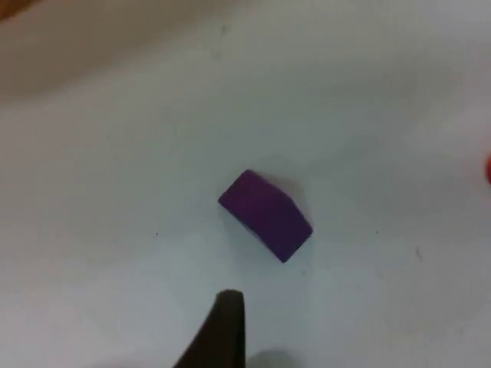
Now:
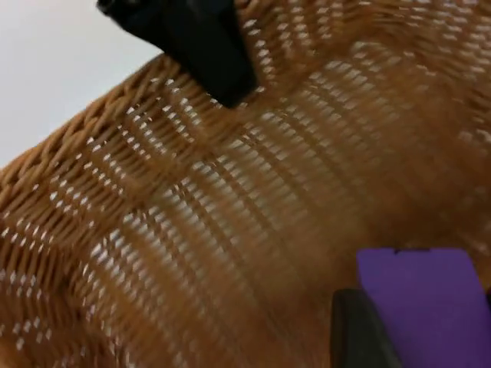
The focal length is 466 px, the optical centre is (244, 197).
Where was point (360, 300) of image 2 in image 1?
on the gripper
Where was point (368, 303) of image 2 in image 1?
on the gripper
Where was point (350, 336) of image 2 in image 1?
on the gripper
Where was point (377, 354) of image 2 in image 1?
on the gripper
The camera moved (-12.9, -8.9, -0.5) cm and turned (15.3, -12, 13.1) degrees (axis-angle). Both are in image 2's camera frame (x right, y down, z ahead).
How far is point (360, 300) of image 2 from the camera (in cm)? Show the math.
Same point in image 1: it moves with the camera, so can't triangulate
Depth by eye ≈ 10.7 cm
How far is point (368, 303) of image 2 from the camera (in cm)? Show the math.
Same point in image 1: it moves with the camera, so can't triangulate
Depth by eye ≈ 10.6 cm
